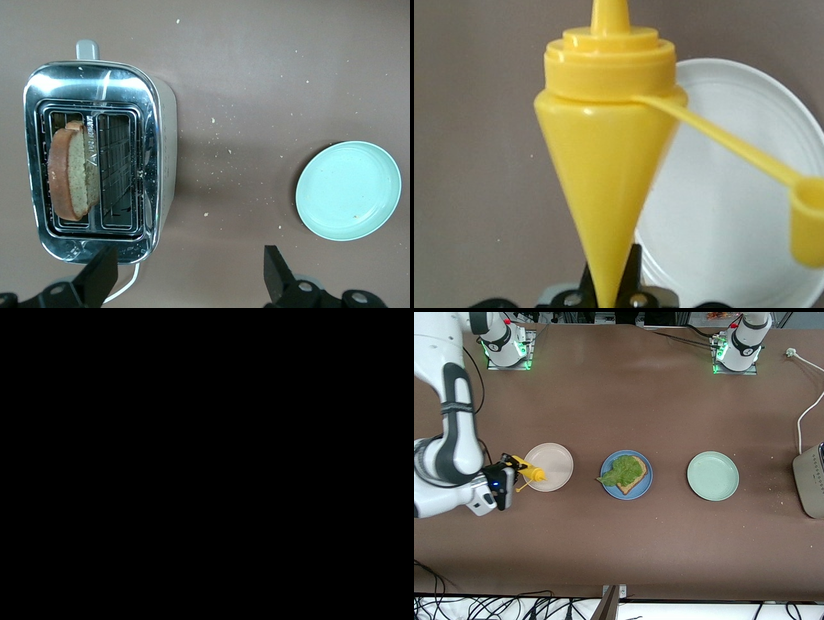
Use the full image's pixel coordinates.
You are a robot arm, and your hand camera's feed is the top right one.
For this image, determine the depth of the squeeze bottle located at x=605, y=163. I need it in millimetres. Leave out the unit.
117
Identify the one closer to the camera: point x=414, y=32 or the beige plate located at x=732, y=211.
beige plate located at x=732, y=211
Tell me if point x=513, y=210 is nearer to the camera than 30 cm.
no
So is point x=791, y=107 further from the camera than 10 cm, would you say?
yes
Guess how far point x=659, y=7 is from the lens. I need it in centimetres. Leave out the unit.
35.7
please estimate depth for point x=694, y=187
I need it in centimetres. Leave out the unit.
32.8
